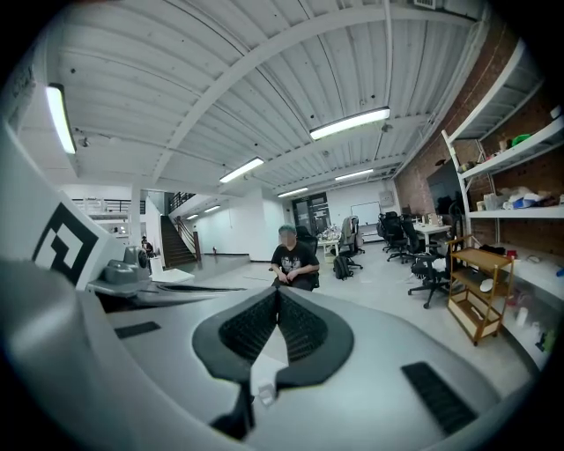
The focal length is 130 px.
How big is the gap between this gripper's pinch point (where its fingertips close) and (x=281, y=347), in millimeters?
1457

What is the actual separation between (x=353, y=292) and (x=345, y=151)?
3.166 meters

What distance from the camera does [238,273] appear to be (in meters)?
3.725

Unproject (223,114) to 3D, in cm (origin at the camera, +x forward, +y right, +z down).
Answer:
(146.9, -79.7, -153.3)

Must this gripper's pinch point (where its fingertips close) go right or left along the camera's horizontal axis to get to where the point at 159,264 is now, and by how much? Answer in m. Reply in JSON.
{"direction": "left", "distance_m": 1.464}

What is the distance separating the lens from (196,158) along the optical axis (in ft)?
7.378

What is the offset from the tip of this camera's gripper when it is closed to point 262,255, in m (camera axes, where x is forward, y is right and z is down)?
(4.585, -0.652, 1.110)

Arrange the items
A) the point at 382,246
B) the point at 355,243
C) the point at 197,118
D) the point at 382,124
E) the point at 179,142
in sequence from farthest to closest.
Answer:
the point at 382,246
the point at 355,243
the point at 382,124
the point at 179,142
the point at 197,118

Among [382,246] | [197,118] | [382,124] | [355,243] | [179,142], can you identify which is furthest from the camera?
[382,246]

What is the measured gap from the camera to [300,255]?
1469mm

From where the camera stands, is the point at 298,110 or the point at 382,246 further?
the point at 382,246

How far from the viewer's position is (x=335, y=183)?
4.626 m

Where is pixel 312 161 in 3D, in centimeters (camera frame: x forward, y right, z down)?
(336.2, 86.2, -167.7)

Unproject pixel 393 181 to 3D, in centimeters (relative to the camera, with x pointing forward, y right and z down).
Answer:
(395.4, 418.6, -154.8)

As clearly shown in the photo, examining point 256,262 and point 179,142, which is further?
point 256,262

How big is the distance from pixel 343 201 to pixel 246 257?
4.264 metres

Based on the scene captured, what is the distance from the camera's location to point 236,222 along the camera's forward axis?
5.142 meters

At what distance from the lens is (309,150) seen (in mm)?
2475

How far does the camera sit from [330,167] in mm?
3865

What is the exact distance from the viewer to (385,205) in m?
4.130

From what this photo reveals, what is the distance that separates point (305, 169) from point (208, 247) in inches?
215.33

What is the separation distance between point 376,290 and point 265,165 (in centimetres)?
332.7

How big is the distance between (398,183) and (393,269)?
3.486m

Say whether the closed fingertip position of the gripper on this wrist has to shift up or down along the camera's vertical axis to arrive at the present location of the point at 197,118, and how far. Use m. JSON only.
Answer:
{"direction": "up", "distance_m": 1.338}

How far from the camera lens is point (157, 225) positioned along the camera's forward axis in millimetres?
3822

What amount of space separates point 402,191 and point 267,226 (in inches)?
193.40

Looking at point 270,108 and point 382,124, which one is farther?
point 382,124
